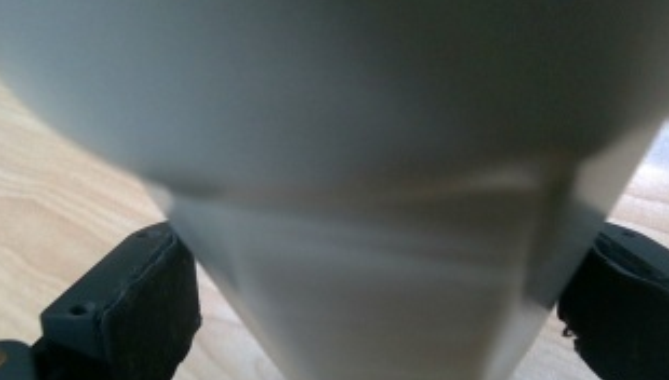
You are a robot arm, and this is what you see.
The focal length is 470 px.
How far is the point at <588, 318> from where the picture was taken in mm? Roughly is fine. Number only. Answer: 82
Depth reading at the point at <219, 376> in mm? Roughly is fine. Number only. Answer: 141
Work out which of the point at <152, 342> and the point at <667, 137> is closer to the camera. Answer: point at <152, 342>
How far away does the point at <659, 283> sit from the point where this was shot in mm? Roughly is fine. Number only. Answer: 69
How far is the point at <175, 279> from where the picture was taken in mm? Roughly is fine. Number only. Answer: 82
Looking at this photo, what's the depth of the point at <106, 299> in mm? Roughly is fine. Number only. Answer: 66
